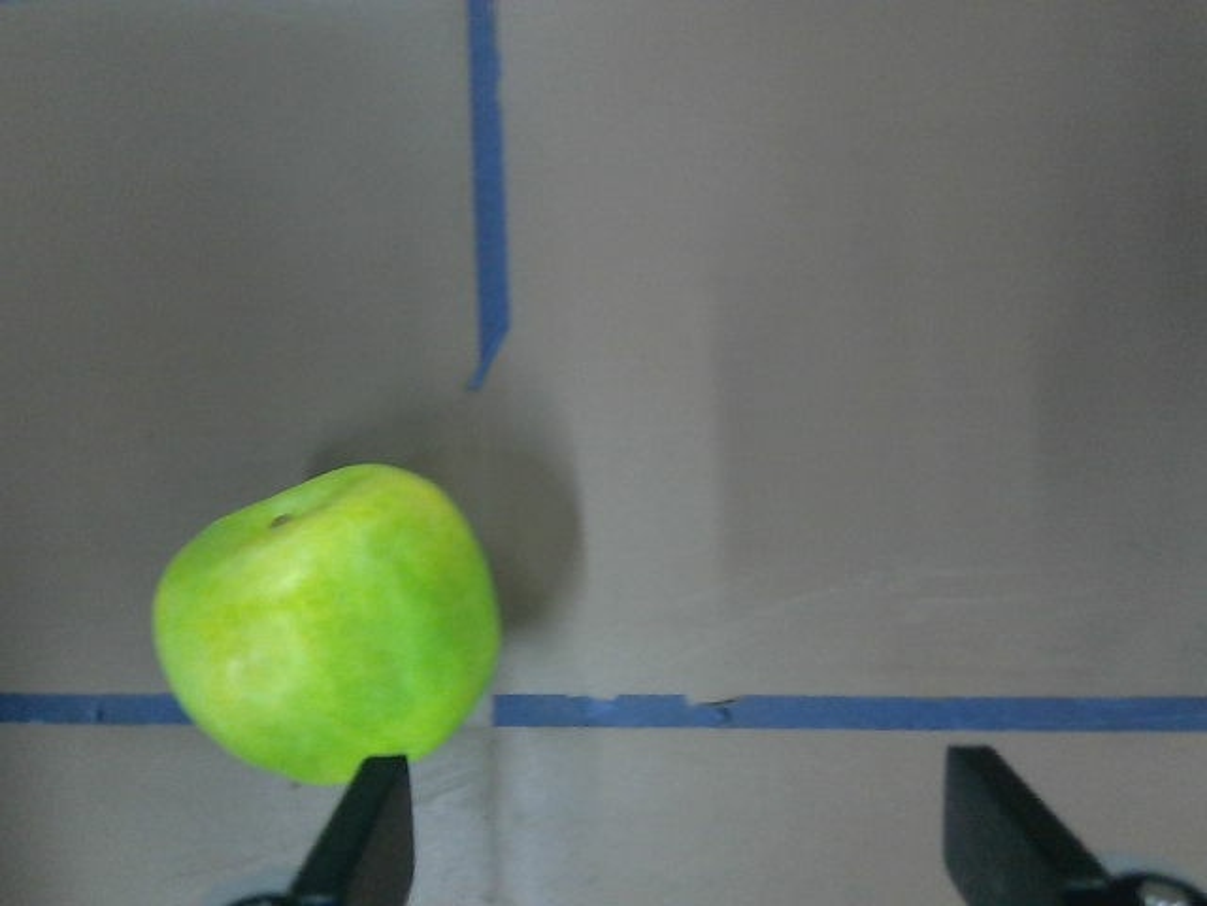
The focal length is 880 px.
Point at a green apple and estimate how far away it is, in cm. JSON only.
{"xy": [329, 614], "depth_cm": 20.1}
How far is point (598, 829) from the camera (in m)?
0.264
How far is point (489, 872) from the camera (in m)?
0.269
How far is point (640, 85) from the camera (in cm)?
25.8
